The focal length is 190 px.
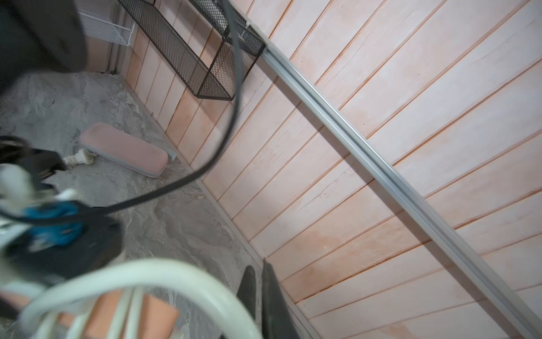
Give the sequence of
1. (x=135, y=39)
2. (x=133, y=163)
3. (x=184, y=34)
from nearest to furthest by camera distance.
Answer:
(x=133, y=163) < (x=184, y=34) < (x=135, y=39)

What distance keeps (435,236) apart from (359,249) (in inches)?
5.67

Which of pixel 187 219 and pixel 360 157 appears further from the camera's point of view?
pixel 187 219

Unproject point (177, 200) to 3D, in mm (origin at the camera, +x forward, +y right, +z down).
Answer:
(478, -207, 79)

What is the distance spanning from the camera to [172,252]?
398 mm

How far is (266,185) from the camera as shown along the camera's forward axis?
497 millimetres

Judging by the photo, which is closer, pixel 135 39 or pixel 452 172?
pixel 452 172

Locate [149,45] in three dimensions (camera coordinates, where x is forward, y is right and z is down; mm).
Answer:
(572, -335, -342)

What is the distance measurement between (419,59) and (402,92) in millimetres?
49

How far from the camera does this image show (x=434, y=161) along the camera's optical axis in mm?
329

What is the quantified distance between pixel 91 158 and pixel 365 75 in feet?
1.90

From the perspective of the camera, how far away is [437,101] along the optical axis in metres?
0.31

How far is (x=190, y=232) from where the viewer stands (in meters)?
0.45

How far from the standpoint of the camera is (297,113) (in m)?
0.42

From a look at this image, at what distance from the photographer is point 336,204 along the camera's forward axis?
42.7 centimetres

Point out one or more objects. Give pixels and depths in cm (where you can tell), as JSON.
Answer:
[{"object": "cord", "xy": [140, 273]}, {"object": "pink case", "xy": [126, 152], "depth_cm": 43.5}]

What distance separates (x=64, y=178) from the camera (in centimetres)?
36.3

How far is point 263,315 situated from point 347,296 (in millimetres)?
504
